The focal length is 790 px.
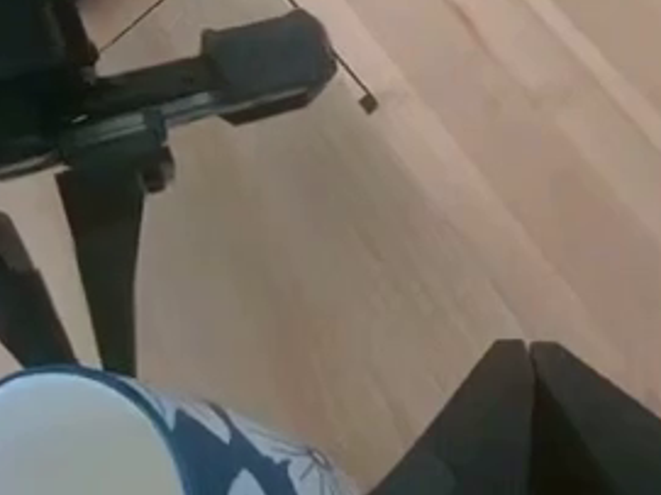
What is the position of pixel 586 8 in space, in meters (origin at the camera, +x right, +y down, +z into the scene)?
(0.146, -0.137, 0.440)

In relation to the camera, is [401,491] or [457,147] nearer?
[401,491]

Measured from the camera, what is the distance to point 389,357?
0.273 meters

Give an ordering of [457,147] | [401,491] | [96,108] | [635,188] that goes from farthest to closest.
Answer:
[457,147]
[635,188]
[96,108]
[401,491]

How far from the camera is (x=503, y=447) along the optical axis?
0.234ft

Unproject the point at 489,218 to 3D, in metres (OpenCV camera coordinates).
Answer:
(0.087, -0.016, 0.428)

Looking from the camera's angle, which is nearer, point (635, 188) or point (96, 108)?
point (96, 108)

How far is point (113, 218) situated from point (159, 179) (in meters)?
0.021

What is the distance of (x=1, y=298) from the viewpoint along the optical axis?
0.232 metres

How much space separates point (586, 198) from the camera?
1.328ft

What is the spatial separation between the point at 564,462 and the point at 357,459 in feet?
0.640

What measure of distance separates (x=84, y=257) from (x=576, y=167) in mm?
270

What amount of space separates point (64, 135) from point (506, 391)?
0.580 ft

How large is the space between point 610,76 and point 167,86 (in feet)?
0.895

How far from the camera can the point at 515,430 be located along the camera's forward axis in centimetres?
7.5

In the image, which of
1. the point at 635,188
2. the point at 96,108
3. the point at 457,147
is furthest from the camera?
the point at 457,147

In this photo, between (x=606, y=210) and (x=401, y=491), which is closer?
(x=401, y=491)

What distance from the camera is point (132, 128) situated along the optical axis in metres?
0.232

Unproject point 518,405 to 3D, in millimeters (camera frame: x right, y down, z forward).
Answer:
(20, 16, 81)

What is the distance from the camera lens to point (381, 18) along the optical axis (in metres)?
0.505

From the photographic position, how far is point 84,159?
228 millimetres

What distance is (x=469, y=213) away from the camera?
434 mm
